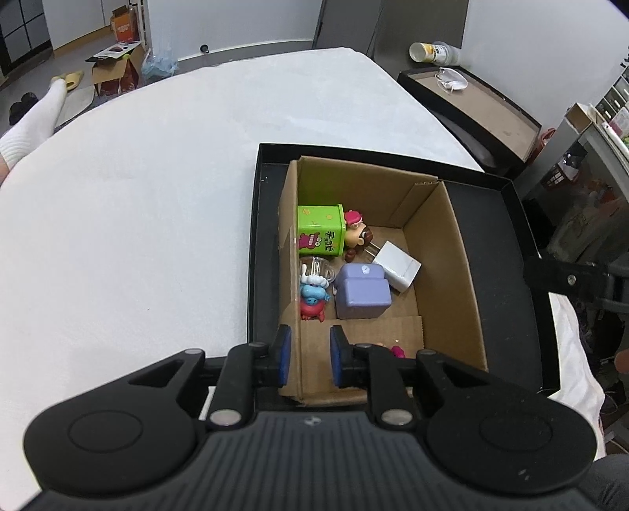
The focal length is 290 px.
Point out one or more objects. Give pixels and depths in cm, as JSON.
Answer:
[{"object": "green tin", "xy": [320, 235], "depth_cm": 27.3}, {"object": "black tray", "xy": [507, 252], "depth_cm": 38.2}, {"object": "cardboard box", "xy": [448, 252], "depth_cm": 26.1}, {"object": "purple block", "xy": [364, 291], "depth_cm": 26.0}, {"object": "white cloth-covered table", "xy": [138, 197], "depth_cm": 32.2}, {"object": "white charger", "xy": [397, 265], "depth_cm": 29.7}]

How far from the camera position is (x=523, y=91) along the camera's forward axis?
0.633 m

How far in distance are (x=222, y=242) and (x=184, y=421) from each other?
27.6cm

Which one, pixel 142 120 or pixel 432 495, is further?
pixel 142 120

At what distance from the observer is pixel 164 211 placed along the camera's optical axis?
320 millimetres

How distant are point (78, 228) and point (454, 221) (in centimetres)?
44.3

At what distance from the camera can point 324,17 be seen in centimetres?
122.0

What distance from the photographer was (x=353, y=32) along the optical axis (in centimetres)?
111.1

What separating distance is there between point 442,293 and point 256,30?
5.315 feet

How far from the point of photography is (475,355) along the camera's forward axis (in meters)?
0.209

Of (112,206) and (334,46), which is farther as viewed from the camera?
(334,46)

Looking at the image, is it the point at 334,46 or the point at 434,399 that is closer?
the point at 434,399

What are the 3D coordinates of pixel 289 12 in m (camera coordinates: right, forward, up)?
(-0.122, 1.152, 1.362)

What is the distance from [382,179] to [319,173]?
6.3 cm

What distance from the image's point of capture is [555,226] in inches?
28.00

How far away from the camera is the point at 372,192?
29.2 centimetres

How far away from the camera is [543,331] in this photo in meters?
0.328

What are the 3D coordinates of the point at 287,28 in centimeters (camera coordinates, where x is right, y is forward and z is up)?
(-13.7, 125.0, 131.6)
